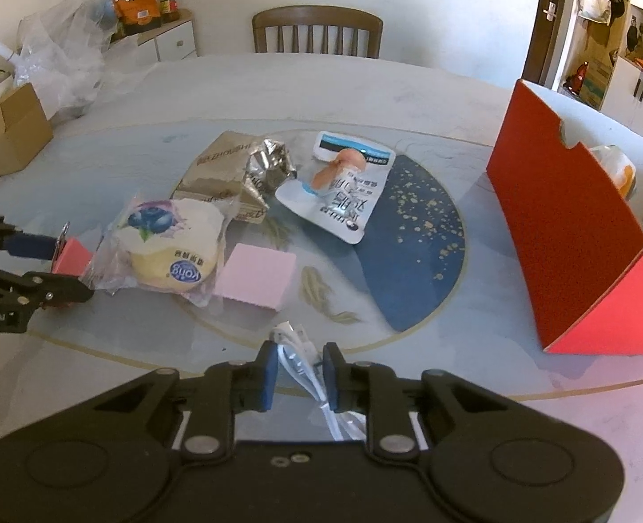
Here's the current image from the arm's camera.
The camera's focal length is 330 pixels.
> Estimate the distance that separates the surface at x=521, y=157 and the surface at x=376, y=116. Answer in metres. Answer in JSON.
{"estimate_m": 0.19}
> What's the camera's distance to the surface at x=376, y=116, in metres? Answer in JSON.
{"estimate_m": 0.37}
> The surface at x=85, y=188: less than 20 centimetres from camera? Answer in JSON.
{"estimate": false}
